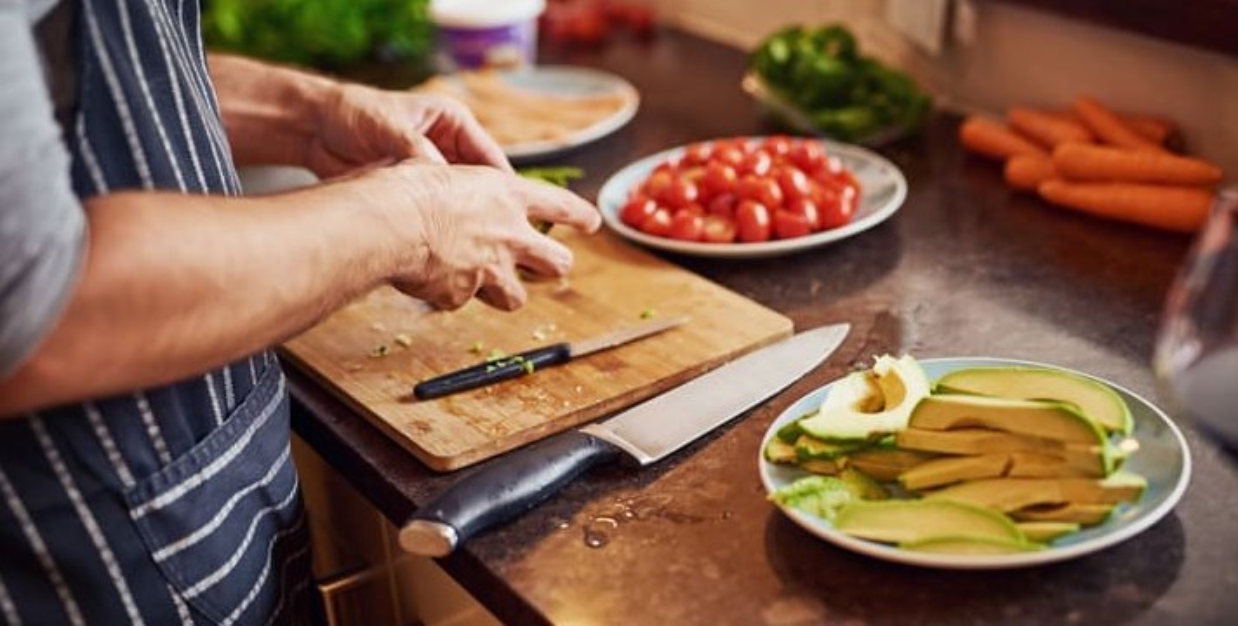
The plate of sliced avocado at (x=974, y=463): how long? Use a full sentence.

The estimate for the length of the plate of sliced avocado at (x=974, y=463) is 23 centimetres.

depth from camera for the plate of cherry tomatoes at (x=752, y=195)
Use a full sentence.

The picture puts the plate of cherry tomatoes at (x=752, y=195) at a depth of 160 centimetres.

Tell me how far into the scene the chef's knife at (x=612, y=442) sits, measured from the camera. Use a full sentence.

Along the camera's viewing axis, the chef's knife at (x=612, y=442) is 129 centimetres out.

